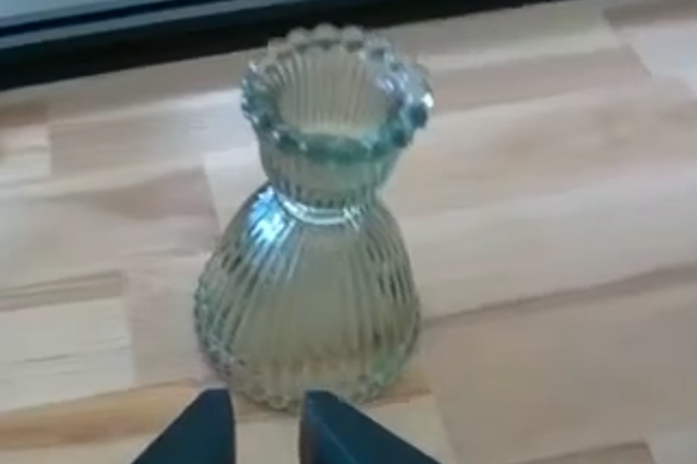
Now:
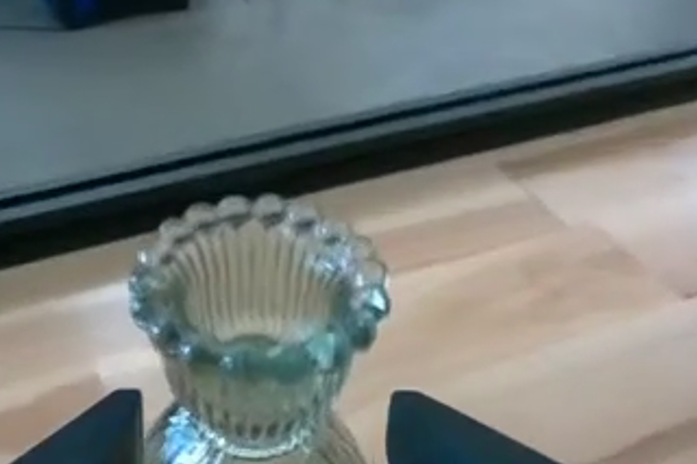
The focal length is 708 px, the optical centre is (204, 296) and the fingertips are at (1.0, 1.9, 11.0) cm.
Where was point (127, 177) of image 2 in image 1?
out of view
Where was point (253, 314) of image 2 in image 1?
[331, 118]
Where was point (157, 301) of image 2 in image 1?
[260, 100]
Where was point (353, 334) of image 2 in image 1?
[394, 136]
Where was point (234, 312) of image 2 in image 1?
[316, 115]
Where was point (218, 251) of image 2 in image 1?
[309, 67]
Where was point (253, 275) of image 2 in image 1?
[334, 88]
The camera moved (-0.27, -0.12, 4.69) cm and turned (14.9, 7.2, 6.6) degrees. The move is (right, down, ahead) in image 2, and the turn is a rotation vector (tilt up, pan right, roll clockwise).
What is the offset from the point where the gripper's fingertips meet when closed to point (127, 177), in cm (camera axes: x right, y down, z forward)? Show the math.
Match in image 1: out of view, so can't triangulate
Depth: about 26.1 cm
Right of the camera = (x - centre x) * depth / focal length = (127 - 204) * 26.1 / 708 = -2.8 cm
Down from the camera = (y - centre y) * depth / focal length = (177 - 296) * 26.1 / 708 = -4.4 cm
From the fingertips = (right, down, depth) - fingertips = (-2.8, -4.4, 26.1) - (1.0, 1.9, 11.0) = (-3.8, -6.3, 15.1) cm
Is that point where the fingertips would close? no
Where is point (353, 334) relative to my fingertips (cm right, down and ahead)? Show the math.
Match in image 1: (394, 136)
Lens distortion: small
Corrected for the turn = (394, 136) rotated by (-14.9, -7.2, -6.6) degrees = (289, 310)
Shift in x = 289 - 353 = -64 px
Pixels from centre = 289 - 204 = 85 px
Depth = (focal length * move right - pixels from centre * move ahead) / shift = (708 * (-0.27) - 85 * 4.69) / (-64) = (-191.16 - 398.65) / (-64) = -589.81 / (-64) = 9.2 cm
Right of the camera = (x - centre x) * depth / focal length = (353 - 204) * 9.2 / 708 = 1.9 cm
Down from the camera = (y - centre y) * depth / focal length = (334 - 296) * 9.2 / 708 = 0.5 cm
From the fingertips = (right, down, depth) - fingertips = (1.9, 0.5, 9.2) - (1.0, 1.9, 11.0) = (0.9, -1.4, -1.8) cm
Is that point where the fingertips would close? no
